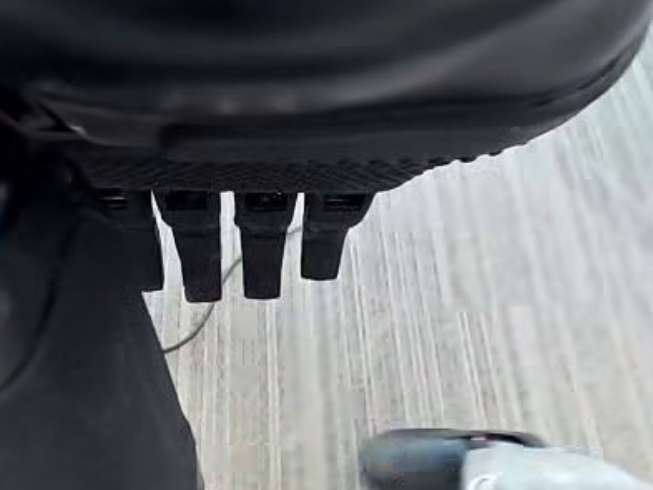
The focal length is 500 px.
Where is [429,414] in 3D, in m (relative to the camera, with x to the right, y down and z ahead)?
(0.116, 0.193, 0.593)

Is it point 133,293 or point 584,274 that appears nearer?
point 133,293

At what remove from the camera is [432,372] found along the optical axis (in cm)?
61.1

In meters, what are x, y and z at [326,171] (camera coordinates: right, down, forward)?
(0.000, -0.013, 0.092)

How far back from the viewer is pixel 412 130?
0.263 ft

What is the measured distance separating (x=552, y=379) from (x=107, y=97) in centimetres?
65.3

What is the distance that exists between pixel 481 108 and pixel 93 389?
6.7 centimetres

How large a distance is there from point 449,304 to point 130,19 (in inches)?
24.57

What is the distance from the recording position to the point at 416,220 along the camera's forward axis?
2.252 ft

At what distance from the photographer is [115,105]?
52 millimetres

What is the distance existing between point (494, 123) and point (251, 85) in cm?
4.1

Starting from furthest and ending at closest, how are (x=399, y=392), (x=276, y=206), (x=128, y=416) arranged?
1. (x=399, y=392)
2. (x=276, y=206)
3. (x=128, y=416)

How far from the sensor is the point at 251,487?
56.1 cm

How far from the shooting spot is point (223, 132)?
70 mm

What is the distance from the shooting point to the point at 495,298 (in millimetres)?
649

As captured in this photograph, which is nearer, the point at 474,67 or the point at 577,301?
the point at 474,67

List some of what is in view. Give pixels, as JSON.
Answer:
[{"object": "wooden floor", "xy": [582, 223]}]

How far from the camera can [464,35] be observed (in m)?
0.066
